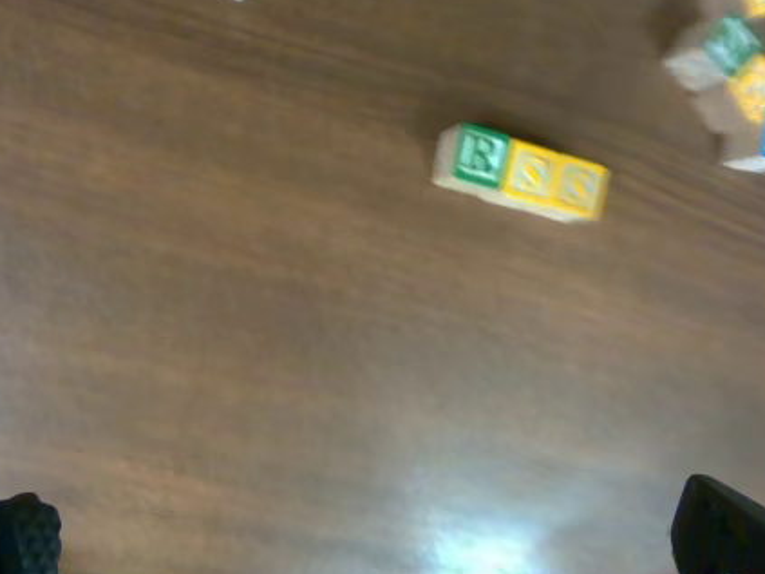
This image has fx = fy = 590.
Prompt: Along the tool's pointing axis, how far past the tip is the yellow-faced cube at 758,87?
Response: 30.6 cm

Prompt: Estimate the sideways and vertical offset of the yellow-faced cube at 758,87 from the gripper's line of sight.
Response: right 24.9 cm, then up 4.1 cm

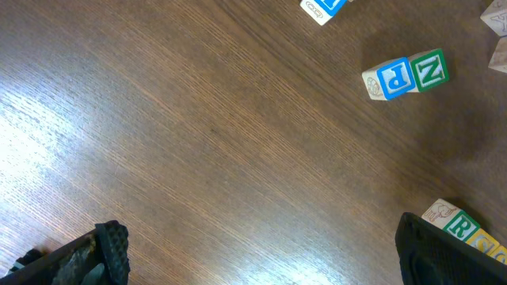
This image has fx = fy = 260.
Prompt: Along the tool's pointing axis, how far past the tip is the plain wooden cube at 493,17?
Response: 20.2 cm

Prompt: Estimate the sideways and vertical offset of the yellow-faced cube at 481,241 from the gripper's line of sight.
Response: right 23.5 cm, then down 13.4 cm

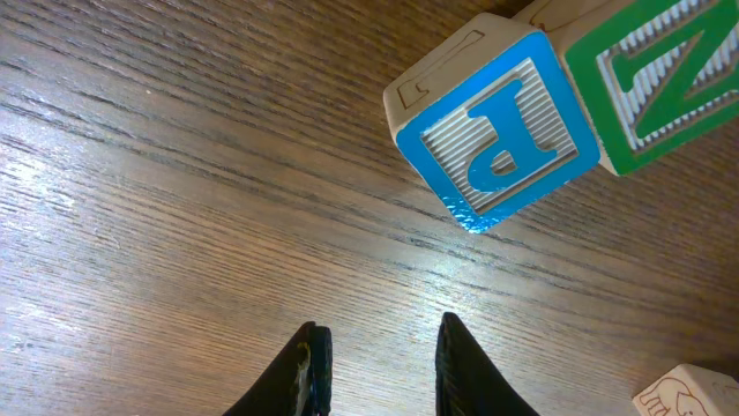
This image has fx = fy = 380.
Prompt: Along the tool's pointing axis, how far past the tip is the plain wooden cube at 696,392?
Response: 2.9 cm

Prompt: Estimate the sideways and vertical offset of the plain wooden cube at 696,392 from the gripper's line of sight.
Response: right 12.9 cm, then down 5.6 cm

